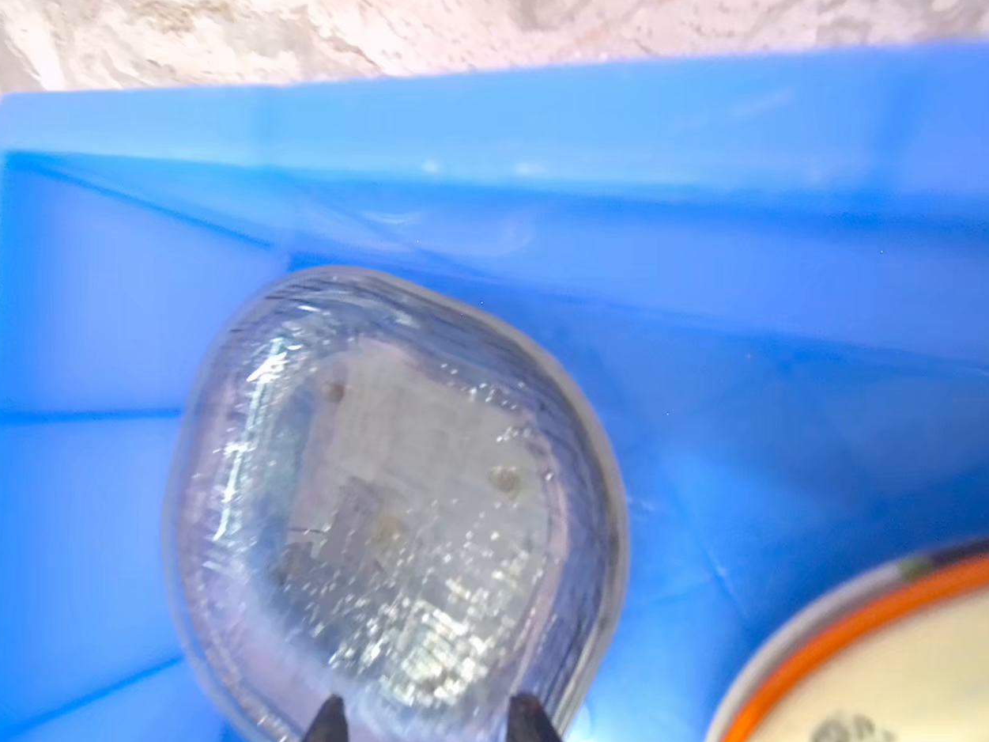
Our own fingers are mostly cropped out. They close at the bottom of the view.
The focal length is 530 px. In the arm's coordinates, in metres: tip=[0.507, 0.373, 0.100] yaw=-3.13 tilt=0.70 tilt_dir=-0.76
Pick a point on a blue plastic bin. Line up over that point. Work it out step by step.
Blue plastic bin: pixel (951, 179)
Spot straight below the gripper: (531, 630)
Error right in the image ≈ 0.063 m
Error up in the image ≈ 0.069 m
Image right, in the arm's axes = (cos(yaw), sin(yaw)) = (cos(-3.13), sin(-3.13)) = (-1.000, -0.012)
Image up, in the arm's axes = (-sin(yaw), cos(yaw)) = (0.012, -1.000)
Move = error right * image right + error up * image up = 0.063 * (-1.000, -0.012) + 0.069 * (0.012, -1.000) = (-0.062, -0.070) m
New position = tip + move = (0.507, 0.373) + (-0.062, -0.070) = (0.445, 0.303) m
Distance to move = sqrt((-0.062)^2 + (-0.070)^2) = 0.094 m
Lined up to begin with (within 0.02 m)? 0.094 >= 0.02, so no
